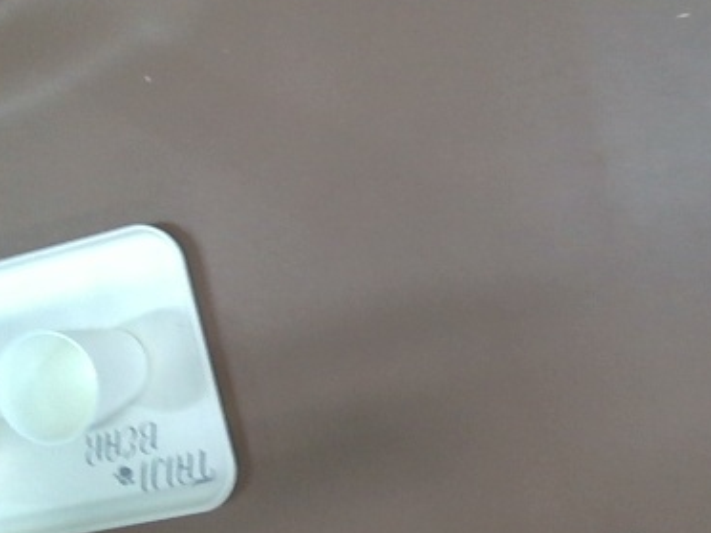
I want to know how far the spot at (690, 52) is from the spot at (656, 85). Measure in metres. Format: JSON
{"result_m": 0.030}
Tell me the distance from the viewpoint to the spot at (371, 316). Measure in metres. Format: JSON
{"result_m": 0.533}
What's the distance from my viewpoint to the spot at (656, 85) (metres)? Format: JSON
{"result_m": 0.471}
